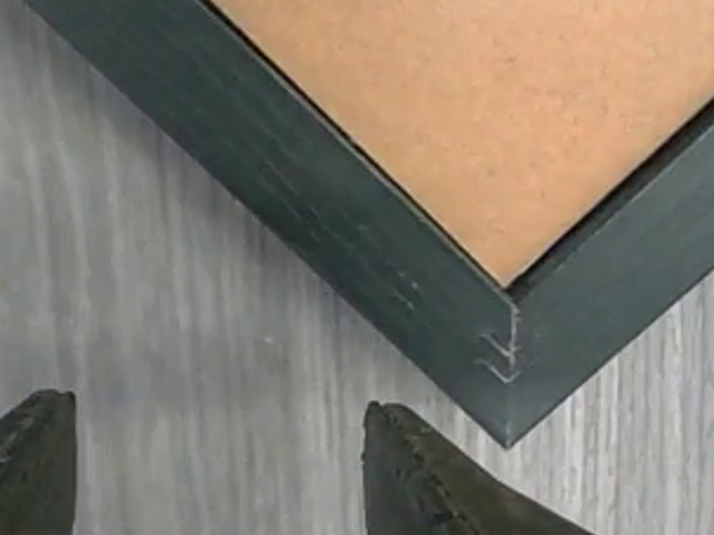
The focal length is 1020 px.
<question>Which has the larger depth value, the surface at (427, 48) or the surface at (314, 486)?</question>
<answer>The surface at (314, 486)</answer>
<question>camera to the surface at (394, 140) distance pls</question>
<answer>16.1 cm</answer>
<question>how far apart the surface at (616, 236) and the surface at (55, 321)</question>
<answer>10.0 cm</answer>
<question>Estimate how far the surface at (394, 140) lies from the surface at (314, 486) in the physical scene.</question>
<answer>7.3 cm</answer>
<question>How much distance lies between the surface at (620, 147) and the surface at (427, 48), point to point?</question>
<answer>3.4 cm</answer>
